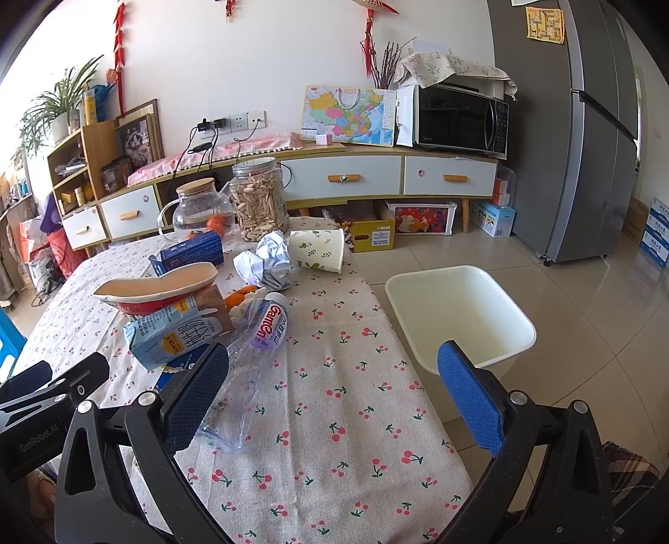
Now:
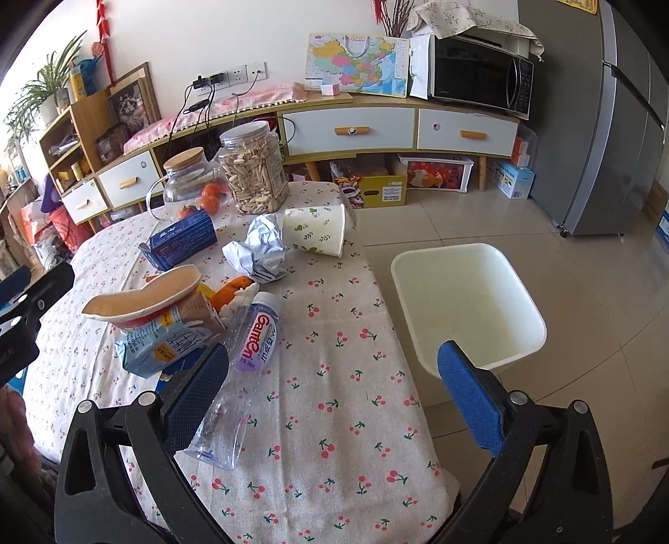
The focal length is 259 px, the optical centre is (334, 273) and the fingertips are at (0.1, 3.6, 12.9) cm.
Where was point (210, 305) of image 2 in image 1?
[223, 301]
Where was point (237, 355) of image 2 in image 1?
[248, 339]
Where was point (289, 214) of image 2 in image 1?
[294, 235]
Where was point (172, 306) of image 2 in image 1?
[188, 295]
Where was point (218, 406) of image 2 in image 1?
[224, 396]
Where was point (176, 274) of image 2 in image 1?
[193, 269]
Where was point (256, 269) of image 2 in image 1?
[266, 276]
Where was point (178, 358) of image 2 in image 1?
[184, 352]
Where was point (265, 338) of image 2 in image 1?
[277, 324]
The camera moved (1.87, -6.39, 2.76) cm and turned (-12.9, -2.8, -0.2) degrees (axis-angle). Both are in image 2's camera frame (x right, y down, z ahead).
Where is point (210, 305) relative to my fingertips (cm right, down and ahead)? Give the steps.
Match in image 1: (223, 301)
Lens distortion: small
Corrected for the turn = (223, 301) rotated by (12.9, 2.8, 0.2) degrees = (238, 242)
Disparity in y = 242 - 305 = -63 px
Pixels from centre = 242 - 273 = -31 px
Depth = (focal length * move down - pixels from centre * move ahead) / disparity = (259 * (-6.39) - (-31) * 2.76) / (-63) = (-1655.01 - (-85.56)) / (-63) = -1569.45 / (-63) = 24.9 cm
Right of the camera ≈ -13.0 cm
Down from the camera ≈ 3.4 cm
From the fingertips = (right, down, depth) - fingertips = (-13.0, 3.4, 24.9) - (0.1, 3.6, 12.9) = (-13.1, -0.2, 12.0) cm
Between the fingers? no
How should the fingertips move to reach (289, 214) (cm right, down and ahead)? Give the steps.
Match in image 1: (294, 235)
Lens distortion: small
Corrected for the turn = (294, 235) rotated by (12.9, 2.8, 0.2) degrees = (305, 173)
Disparity in y = 173 - 214 = -41 px
Pixels from centre = 173 - 273 = -100 px
Depth = (focal length * move down - pixels from centre * move ahead) / disparity = (259 * (-6.39) - (-100) * 2.76) / (-41) = (-1655.01 - (-276)) / (-41) = -1379.01 / (-41) = 33.6 cm
Right of the camera ≈ -6.0 cm
Down from the camera ≈ -7.8 cm
From the fingertips = (right, down, depth) - fingertips = (-6.0, -7.8, 33.6) - (0.1, 3.6, 12.9) = (-6.1, -11.4, 20.7) cm
Between the fingers? no
